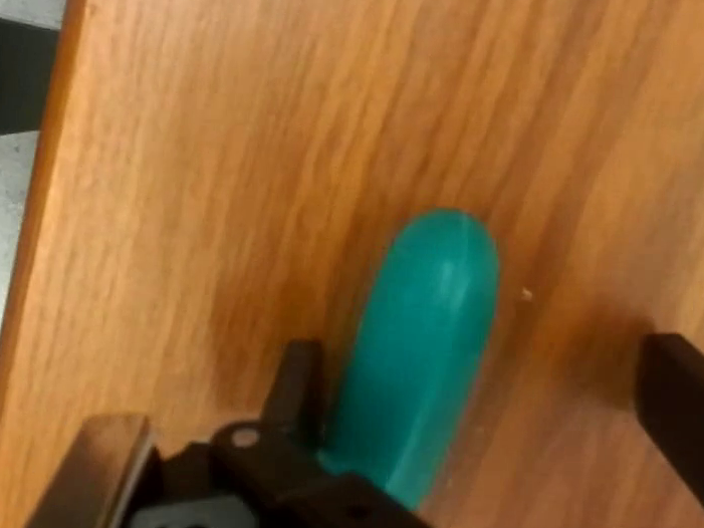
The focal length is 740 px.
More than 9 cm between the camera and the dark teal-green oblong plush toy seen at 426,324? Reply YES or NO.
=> YES
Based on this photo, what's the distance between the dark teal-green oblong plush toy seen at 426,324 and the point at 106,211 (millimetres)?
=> approx 70 mm
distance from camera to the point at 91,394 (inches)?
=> The point at 91,394 sits about 6 in away.
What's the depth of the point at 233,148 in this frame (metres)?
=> 0.15 m from the camera.
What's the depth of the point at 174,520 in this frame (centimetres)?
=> It's roughly 11 cm from the lens.
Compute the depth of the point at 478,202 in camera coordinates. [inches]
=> Depth: 6 in.
